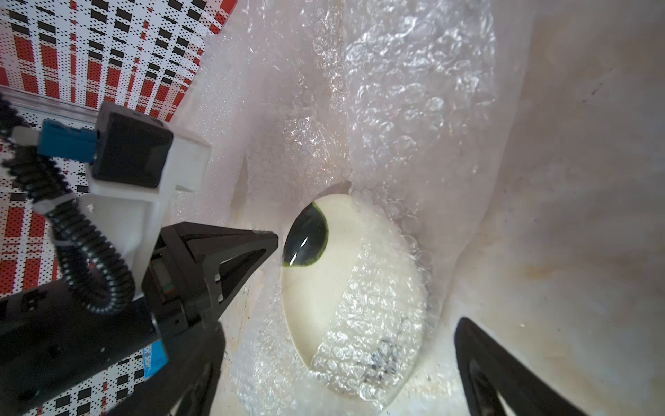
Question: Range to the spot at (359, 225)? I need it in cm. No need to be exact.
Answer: 20 centimetres

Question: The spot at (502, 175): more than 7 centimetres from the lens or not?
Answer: Yes

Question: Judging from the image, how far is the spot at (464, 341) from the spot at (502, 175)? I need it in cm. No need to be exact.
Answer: 9 centimetres

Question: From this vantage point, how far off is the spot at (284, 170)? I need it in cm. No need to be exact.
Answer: 28 centimetres

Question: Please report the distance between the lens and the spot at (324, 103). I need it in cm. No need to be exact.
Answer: 24 centimetres

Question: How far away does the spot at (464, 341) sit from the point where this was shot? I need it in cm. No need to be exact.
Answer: 9 centimetres

